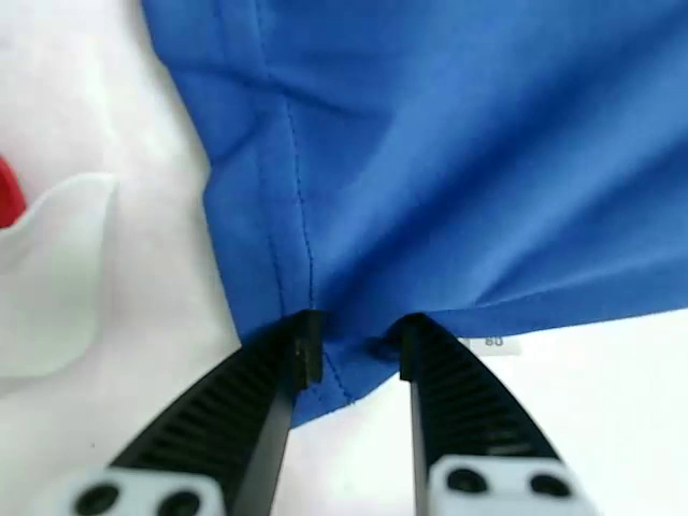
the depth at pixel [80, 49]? Close to 9.8 centimetres.
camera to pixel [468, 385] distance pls The depth is 10.0 centimetres.
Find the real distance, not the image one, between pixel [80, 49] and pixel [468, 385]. It comes to 10.4 centimetres.
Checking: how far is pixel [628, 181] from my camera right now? That's 11.7 centimetres.
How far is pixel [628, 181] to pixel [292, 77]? The distance is about 8.2 centimetres.
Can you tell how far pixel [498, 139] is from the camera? About 11.5 centimetres from the camera.
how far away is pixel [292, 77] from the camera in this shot 10.4 centimetres from the camera.
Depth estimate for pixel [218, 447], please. Its depth is about 8.4 centimetres.
